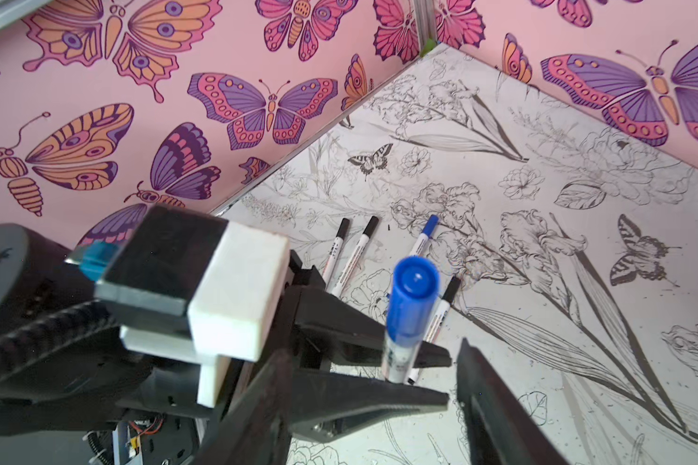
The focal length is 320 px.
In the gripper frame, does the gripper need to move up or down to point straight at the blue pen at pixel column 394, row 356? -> down
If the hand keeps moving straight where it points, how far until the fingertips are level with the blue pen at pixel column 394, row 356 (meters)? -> 0.019 meters
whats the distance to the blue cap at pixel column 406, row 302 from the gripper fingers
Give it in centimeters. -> 2.5 centimeters
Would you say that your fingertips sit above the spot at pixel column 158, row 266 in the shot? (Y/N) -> N
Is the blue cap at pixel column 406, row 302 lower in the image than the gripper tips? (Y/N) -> N
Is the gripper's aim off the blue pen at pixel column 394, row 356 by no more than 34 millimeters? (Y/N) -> Y
